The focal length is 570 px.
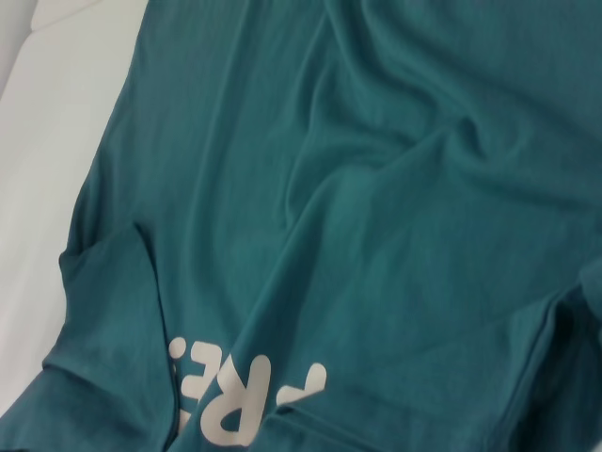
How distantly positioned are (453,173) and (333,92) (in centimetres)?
10.7

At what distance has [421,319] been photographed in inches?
10.08

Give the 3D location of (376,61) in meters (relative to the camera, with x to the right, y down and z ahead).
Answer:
(0.040, -0.096, 0.327)

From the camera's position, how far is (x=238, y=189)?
376 mm

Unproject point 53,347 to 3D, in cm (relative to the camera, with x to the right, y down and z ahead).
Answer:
(-19.5, 9.2, 44.3)

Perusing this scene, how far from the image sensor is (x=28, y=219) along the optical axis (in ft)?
1.972

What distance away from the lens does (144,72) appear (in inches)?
20.33

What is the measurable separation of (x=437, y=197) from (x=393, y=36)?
0.354ft

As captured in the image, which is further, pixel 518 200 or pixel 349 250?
pixel 349 250

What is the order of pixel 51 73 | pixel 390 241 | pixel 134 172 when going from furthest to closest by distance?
1. pixel 51 73
2. pixel 134 172
3. pixel 390 241

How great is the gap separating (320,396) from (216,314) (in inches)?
3.87

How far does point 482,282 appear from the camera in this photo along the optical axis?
9.60 inches

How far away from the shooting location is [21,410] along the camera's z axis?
41.9 cm

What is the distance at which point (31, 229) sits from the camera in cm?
58.7

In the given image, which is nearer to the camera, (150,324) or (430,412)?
(430,412)

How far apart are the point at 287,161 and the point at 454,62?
0.114 m

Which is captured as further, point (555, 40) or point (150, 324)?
point (150, 324)

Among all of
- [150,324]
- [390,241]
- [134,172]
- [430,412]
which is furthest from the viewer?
[134,172]

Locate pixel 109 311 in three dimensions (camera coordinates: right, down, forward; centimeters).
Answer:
(-14.5, 6.1, 42.2)

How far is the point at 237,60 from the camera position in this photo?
425 mm

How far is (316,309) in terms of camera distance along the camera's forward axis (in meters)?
0.296

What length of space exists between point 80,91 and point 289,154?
368 millimetres

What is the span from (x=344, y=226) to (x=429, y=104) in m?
0.076
